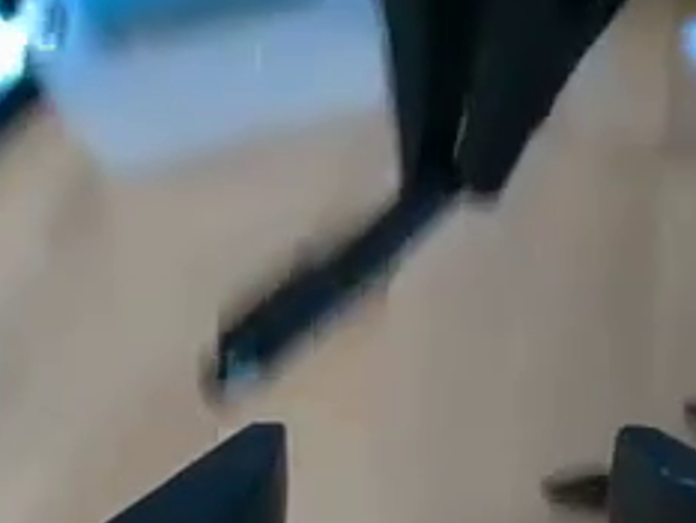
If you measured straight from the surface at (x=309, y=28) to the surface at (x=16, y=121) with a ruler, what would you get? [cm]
The distance is about 23.2 centimetres.
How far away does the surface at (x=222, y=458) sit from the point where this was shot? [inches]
I'd estimate 3.7 inches.
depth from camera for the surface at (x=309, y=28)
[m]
Its depth is about 0.462 metres.
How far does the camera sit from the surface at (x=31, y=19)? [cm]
Roughly 49.3 centimetres from the viewpoint.
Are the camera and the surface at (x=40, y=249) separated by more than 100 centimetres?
no
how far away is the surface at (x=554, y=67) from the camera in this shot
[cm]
Roughly 20.6 centimetres from the viewpoint.
